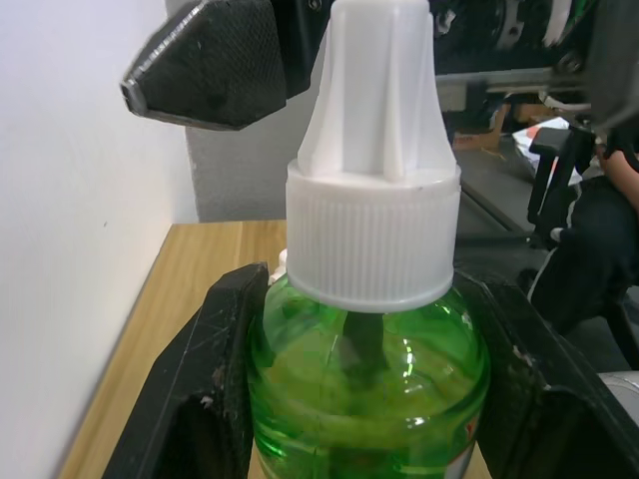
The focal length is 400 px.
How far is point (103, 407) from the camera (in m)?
0.29
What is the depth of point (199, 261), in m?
0.47
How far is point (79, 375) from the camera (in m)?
0.30
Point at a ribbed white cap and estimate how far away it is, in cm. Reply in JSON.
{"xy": [373, 182], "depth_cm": 5.7}
